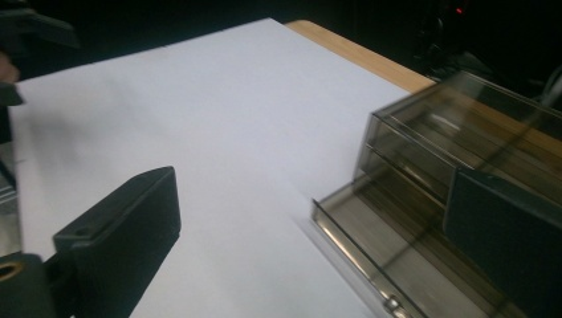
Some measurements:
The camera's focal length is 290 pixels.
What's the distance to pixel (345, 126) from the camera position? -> 0.383 metres
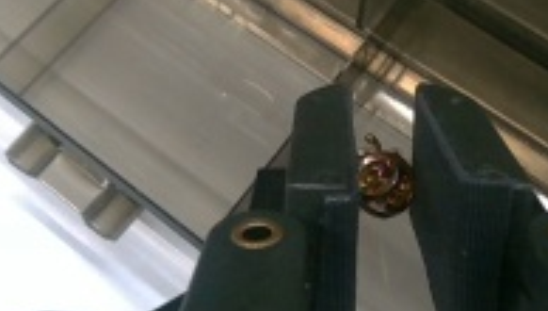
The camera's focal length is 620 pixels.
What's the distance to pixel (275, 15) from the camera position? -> 0.178 metres
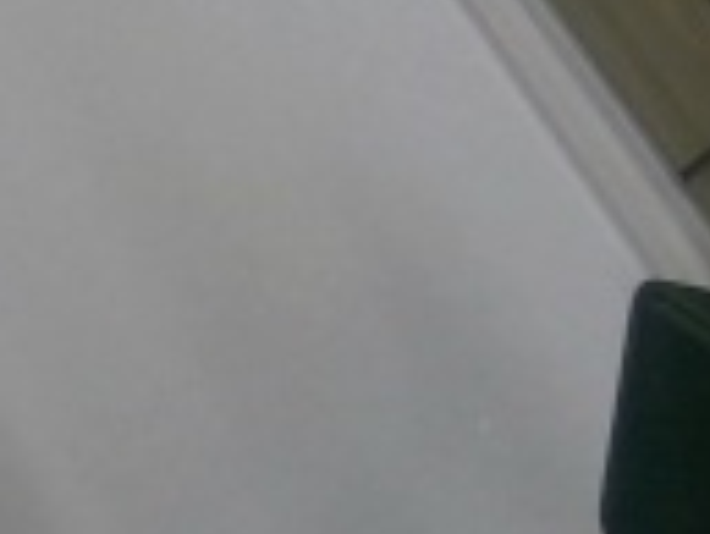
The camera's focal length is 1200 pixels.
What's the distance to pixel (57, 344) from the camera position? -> 0.189 metres
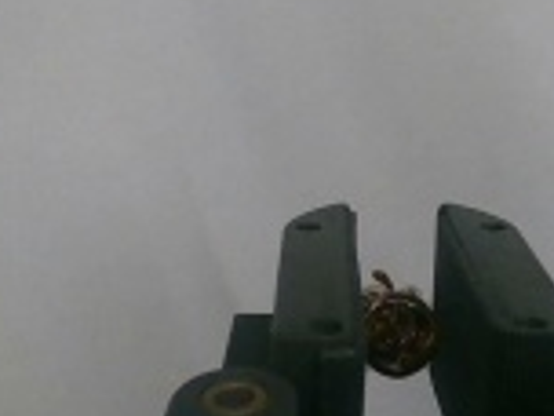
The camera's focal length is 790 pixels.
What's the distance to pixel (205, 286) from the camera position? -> 0.153 metres
